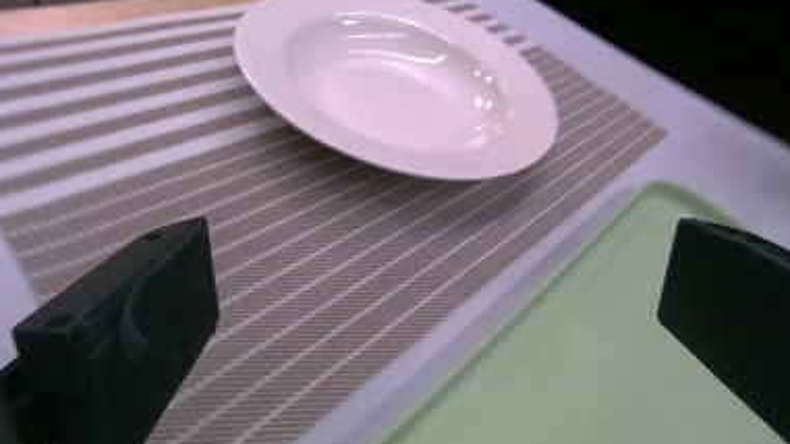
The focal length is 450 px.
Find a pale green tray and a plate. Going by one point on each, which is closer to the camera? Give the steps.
Pale green tray: pixel (581, 397), depth ≈ 20.3 cm
Plate: pixel (378, 71), depth ≈ 33.4 cm
Depths: 20.3 < 33.4
Answer: pale green tray
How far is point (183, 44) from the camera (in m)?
0.309
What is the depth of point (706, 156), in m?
0.393
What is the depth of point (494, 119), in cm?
30.7
